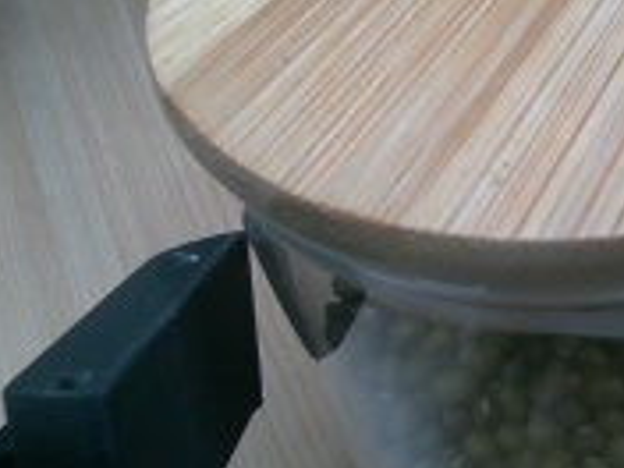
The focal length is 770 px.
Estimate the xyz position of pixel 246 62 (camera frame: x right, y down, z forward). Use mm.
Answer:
(-5, -14, 66)

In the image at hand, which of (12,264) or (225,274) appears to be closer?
(225,274)

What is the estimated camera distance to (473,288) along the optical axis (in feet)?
0.173

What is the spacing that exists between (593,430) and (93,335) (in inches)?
1.79

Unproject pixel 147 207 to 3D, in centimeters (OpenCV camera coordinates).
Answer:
(-3.6, -0.6, 18.7)

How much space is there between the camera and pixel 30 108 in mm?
223

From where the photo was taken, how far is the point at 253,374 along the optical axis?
0.093 metres

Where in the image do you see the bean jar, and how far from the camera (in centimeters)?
(551,239), 4.7 centimeters

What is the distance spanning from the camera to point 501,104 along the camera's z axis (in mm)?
56

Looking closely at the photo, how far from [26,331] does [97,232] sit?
2.7cm

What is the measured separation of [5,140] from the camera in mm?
215

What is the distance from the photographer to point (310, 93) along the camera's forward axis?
6.1cm

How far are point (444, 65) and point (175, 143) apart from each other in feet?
0.484

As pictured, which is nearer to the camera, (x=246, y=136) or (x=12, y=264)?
(x=246, y=136)

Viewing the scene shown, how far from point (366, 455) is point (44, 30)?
0.667 feet

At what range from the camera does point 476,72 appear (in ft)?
0.194

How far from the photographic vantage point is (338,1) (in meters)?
0.069

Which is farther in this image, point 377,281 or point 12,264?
point 12,264
